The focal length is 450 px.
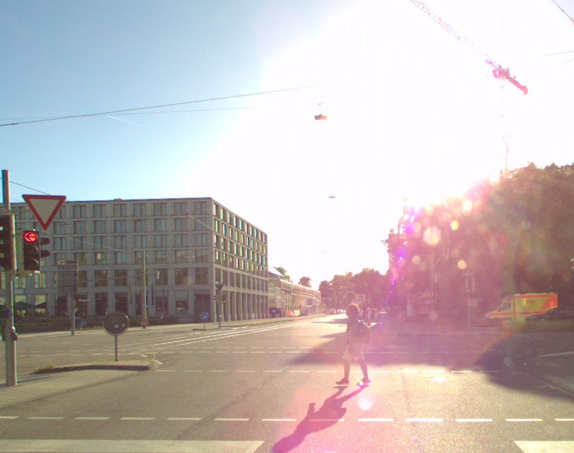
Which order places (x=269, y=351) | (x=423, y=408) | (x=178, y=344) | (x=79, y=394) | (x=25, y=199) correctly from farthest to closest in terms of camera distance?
1. (x=178, y=344)
2. (x=269, y=351)
3. (x=25, y=199)
4. (x=79, y=394)
5. (x=423, y=408)

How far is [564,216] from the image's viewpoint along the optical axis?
3974 centimetres

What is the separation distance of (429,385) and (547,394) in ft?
7.69

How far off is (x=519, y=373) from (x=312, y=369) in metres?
5.35

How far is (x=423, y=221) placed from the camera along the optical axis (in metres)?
51.4

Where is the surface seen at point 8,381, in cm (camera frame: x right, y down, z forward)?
(-622, 360, 1139)

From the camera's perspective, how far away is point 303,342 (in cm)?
2094

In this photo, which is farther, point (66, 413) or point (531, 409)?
point (66, 413)

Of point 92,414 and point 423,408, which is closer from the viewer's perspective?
point 423,408

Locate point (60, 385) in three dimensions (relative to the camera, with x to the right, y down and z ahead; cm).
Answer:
(-456, 332, 1003)

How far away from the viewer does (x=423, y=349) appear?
53.1 feet

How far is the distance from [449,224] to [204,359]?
118ft

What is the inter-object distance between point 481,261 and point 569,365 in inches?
1274

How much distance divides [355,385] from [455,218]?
39.4m

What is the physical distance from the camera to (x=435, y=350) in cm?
1560

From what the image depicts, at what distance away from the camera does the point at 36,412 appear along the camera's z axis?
25.2 feet

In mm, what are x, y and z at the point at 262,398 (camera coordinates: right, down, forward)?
(-417, 3008, 7816)

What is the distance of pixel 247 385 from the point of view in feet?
30.7

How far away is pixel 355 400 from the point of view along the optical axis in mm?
7337

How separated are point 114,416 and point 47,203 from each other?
5517 millimetres

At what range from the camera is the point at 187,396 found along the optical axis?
8.42m

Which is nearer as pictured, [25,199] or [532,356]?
[25,199]

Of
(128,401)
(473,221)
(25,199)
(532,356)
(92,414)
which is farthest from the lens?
(473,221)
